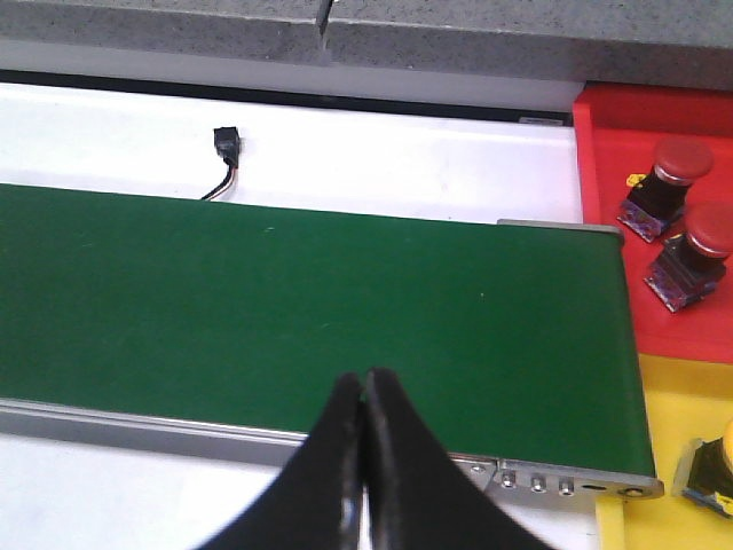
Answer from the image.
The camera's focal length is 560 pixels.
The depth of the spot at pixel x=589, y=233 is 359 mm.
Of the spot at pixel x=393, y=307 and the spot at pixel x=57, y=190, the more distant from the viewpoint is the spot at pixel x=57, y=190.
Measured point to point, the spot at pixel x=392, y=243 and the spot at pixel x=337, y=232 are 37 mm apart.
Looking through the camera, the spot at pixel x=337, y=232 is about 364 mm away.
